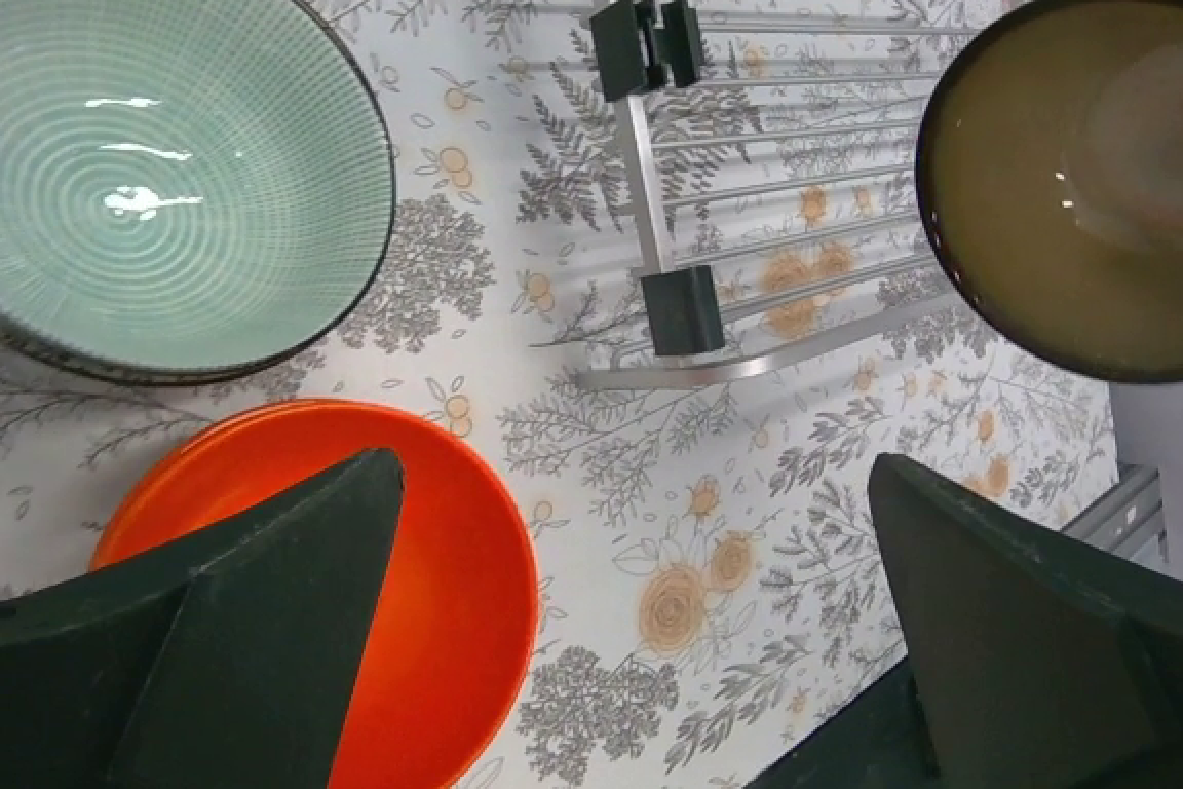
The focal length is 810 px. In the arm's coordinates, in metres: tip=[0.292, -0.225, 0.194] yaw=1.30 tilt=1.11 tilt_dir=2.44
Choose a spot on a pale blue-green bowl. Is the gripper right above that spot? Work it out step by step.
Pale blue-green bowl: at (165, 151)
Spot straight below the gripper: (407, 455)
Gap right in the image ≈ -0.058 m
Gap up in the image ≈ 0.087 m
Image right, in the arm's axes = (cos(yaw), sin(yaw)) = (cos(1.30), sin(1.30)) = (0.267, 0.964)
Image up, in the arm's axes = (-sin(yaw), cos(yaw)) = (-0.964, 0.267)
Move = gap right × image right + gap up × image up = -0.058 × (0.267, 0.964) + 0.087 × (-0.964, 0.267) = (-0.099, -0.033) m
Goal = tip + move = (0.292, -0.225) + (-0.099, -0.033) = (0.193, -0.258) m
Distance to move = √((-0.099)² + (-0.033)²) = 0.104 m
Lined up (within 0.02 m)? 0.104 ≥ 0.02, so no
